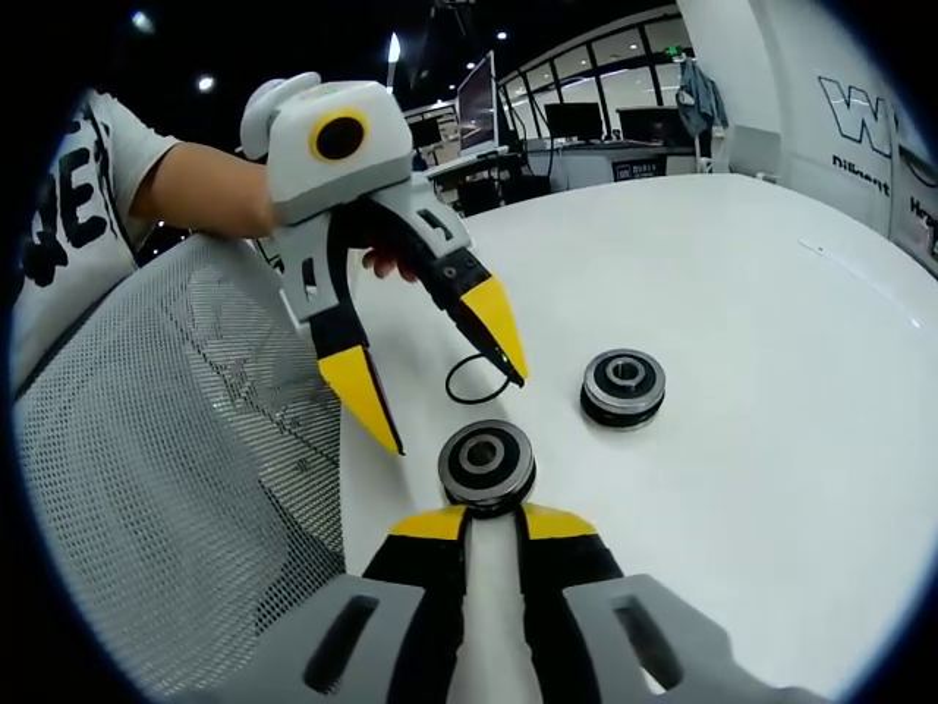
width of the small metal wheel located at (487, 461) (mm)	39
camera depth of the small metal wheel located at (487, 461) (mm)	125
